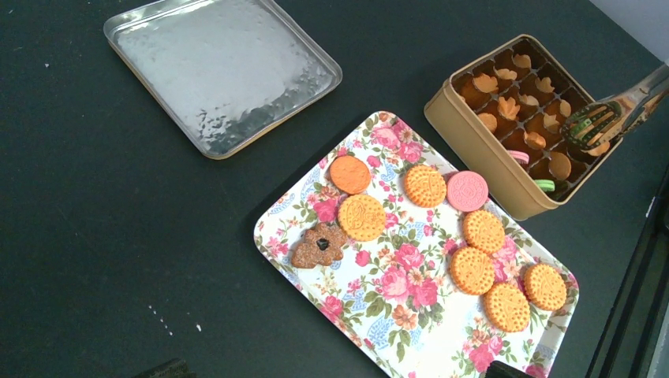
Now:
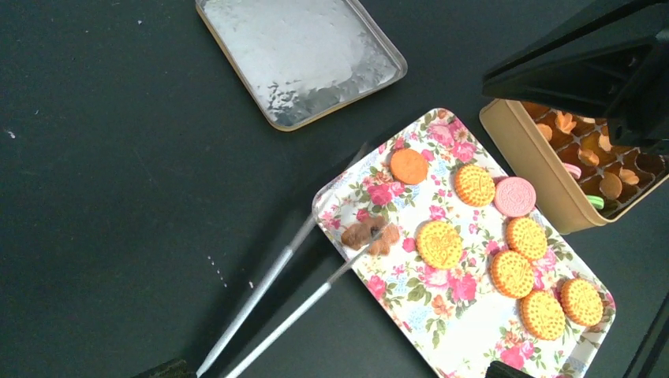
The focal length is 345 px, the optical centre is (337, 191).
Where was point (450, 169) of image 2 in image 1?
[398, 172]
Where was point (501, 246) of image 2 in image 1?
[459, 243]
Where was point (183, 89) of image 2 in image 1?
[103, 131]
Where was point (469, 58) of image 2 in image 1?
[408, 54]
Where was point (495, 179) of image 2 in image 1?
[445, 176]
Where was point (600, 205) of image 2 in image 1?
[551, 187]
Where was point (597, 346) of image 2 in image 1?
[564, 329]
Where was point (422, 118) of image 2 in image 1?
[363, 124]
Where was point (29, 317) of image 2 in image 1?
out of view
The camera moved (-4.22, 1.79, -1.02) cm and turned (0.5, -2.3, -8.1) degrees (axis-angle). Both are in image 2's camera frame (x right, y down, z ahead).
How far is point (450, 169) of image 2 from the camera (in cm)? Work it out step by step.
In image 1: (398, 172)
Lens distortion: small
With the camera's turn undone = (398, 172) rotated by (-0.5, 2.3, 8.1) degrees = (414, 185)
Shift in x = 414 - 450 = -36 px
Pixels from centre = 414 - 337 = 77 px
Depth = (focal length * move right - pixels from centre * move ahead) / shift = (345 * (-4.22) - 77 * (-1.02)) / (-36) = (-1455.9 - (-78.54)) / (-36) = -1377.36 / (-36) = 38.3 cm
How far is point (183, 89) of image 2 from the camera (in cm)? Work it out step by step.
In image 1: (103, 131)
Lens distortion: small
With the camera's turn undone = (103, 131) rotated by (-0.5, 2.3, 8.1) degrees = (133, 105)
Shift in x = 133 - 183 = -50 px
Pixels from centre = 133 - 337 = -204 px
Depth = (focal length * move right - pixels from centre * move ahead) / shift = (345 * (-4.22) - (-204) * (-1.02)) / (-50) = (-1455.9 - 208.08) / (-50) = -1663.98 / (-50) = 33.3 cm
